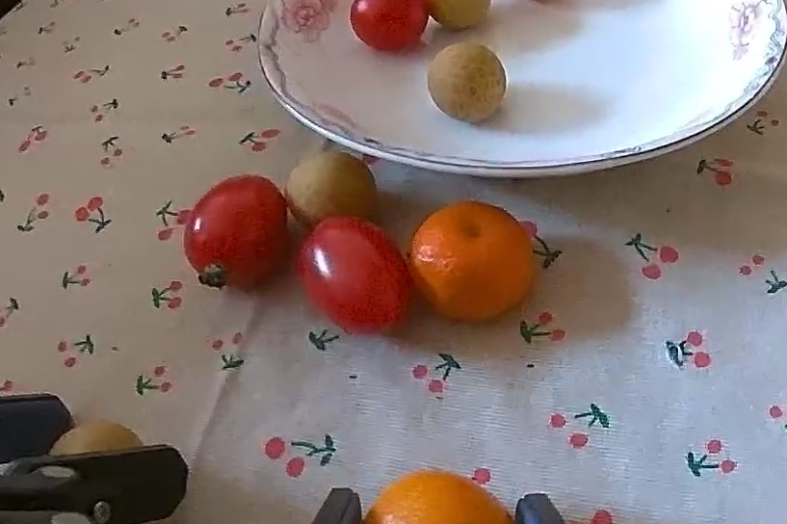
Operator: Jaw opening for the red tomato @ x=355, y=275 (mm)? Number only.
Robot: 34
Operator: Let me check the distance from the white flowered plate @ x=666, y=36 to the red tomato @ x=355, y=275. [mm] Number only.
Robot: 151
